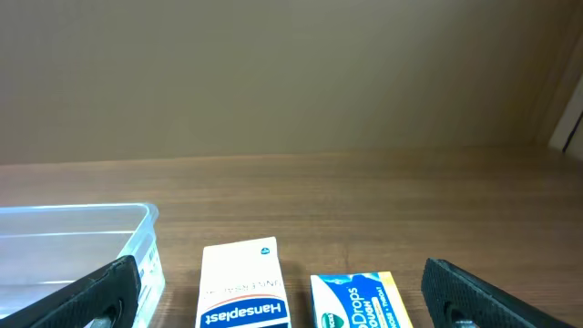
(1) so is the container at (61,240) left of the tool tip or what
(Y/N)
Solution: Y
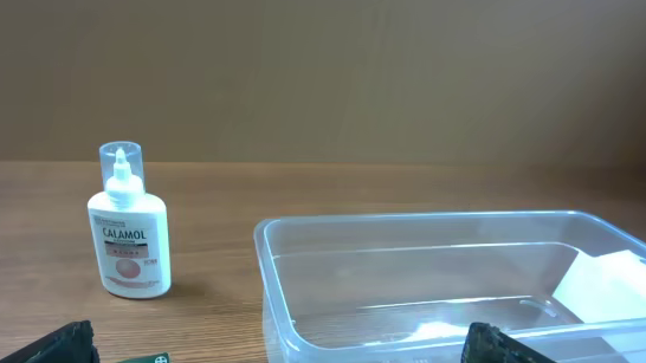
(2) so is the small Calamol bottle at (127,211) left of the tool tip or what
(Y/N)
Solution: Y
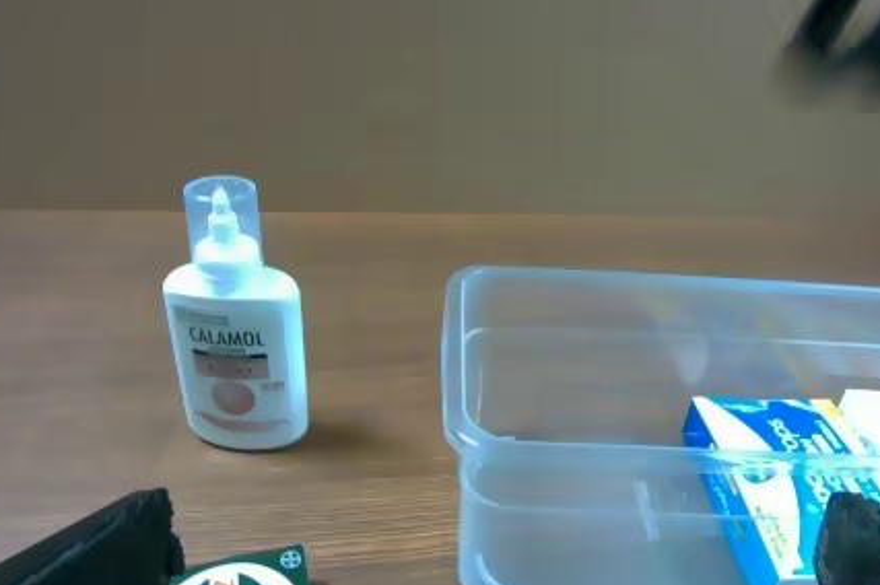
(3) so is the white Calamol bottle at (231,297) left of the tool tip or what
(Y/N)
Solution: Y
